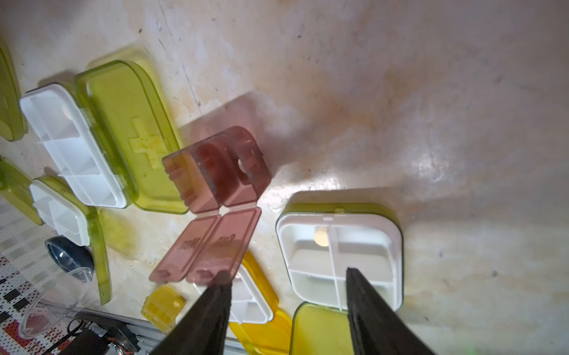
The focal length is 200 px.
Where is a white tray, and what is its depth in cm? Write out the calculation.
Pixel: (364, 237)
Endpoints: (284, 260), (401, 262)
Size in pixels = sqrt((401 - 284)^2 + (262 - 260)^2) = 117 px
True size ≈ 6.7 cm
Distance from the camera = focal length * true size / size in pixels = 200 * 6.7 / 117 = 11.5 cm
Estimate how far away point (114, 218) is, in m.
0.217
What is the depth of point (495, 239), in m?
0.096
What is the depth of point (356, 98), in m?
0.092
